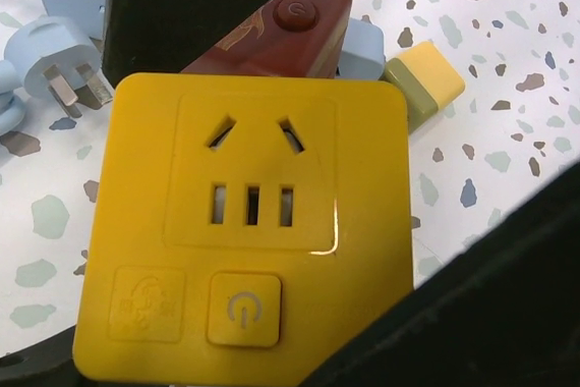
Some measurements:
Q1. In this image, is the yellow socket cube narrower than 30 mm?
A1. No.

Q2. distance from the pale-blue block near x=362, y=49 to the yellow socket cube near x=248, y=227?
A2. 156 mm.

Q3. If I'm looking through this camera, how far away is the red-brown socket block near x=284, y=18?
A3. 128 mm.

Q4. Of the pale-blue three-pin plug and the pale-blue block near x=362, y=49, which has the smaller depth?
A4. The pale-blue three-pin plug.

